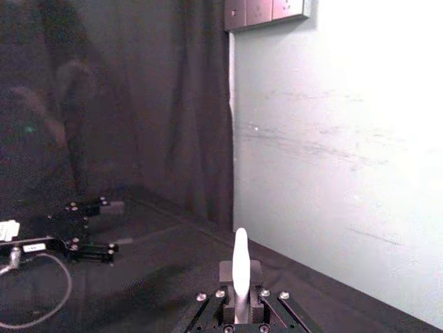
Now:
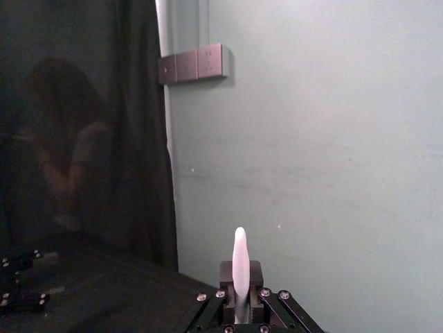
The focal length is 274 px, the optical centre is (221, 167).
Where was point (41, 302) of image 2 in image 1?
[110, 251]
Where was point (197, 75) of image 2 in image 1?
[271, 17]
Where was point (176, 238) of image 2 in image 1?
[234, 201]
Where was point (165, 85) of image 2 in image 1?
[231, 32]
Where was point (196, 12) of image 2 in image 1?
out of view
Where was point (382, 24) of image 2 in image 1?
out of view
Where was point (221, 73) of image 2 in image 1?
[301, 12]
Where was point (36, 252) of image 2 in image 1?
[102, 199]
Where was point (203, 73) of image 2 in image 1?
[279, 13]
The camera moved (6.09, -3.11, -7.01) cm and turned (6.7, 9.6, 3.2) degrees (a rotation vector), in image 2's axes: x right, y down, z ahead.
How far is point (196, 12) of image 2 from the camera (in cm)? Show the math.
In image 1: out of view, so can't triangulate
Depth ≈ 85.4 cm
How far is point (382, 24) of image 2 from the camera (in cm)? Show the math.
In image 1: out of view, so can't triangulate
Depth ≈ 58.9 cm
